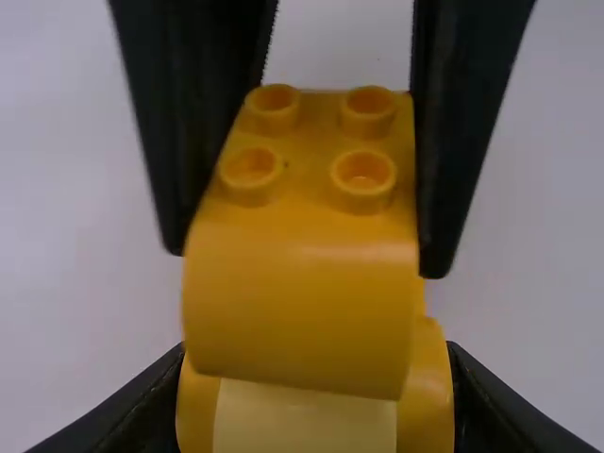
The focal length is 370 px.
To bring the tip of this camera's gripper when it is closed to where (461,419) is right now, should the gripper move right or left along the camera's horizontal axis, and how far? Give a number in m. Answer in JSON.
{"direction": "right", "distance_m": 0.024}

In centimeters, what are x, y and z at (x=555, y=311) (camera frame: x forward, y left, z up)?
(10.8, -7.3, -2.4)

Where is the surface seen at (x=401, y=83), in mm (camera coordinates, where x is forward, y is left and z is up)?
(170, -42, 68)

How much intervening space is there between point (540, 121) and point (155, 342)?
6.60 inches

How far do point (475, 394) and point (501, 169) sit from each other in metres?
0.098

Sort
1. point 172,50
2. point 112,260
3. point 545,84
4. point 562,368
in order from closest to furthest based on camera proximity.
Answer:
point 172,50, point 562,368, point 112,260, point 545,84

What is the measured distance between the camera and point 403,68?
0.176m

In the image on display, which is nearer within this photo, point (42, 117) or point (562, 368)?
point (562, 368)

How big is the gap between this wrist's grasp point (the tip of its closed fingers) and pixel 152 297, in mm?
59

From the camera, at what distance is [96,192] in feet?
0.480

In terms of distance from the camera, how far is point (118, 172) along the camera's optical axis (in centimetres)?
15.2

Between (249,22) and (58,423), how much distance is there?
114 mm

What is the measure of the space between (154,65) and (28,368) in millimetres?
110

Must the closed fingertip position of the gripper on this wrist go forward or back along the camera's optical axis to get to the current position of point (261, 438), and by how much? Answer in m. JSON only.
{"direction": "back", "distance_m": 0.031}

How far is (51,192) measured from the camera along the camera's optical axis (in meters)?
0.148

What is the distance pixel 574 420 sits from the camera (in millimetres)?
93

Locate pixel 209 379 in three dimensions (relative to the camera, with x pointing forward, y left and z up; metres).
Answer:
(0.071, 0.020, -0.029)

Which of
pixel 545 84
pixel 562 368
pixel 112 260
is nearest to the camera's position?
pixel 562 368

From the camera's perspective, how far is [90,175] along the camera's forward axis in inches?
5.98

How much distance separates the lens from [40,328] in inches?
4.57

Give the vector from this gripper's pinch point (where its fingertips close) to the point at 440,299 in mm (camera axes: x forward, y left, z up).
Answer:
(18, -39, 13)

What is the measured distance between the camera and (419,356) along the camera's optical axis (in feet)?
0.237

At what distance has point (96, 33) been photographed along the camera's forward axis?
21.6cm

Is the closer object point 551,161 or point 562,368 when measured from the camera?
point 562,368

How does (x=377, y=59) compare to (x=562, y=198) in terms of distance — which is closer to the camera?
(x=562, y=198)

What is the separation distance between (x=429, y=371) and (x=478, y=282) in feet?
0.178

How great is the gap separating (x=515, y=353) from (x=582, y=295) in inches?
1.17
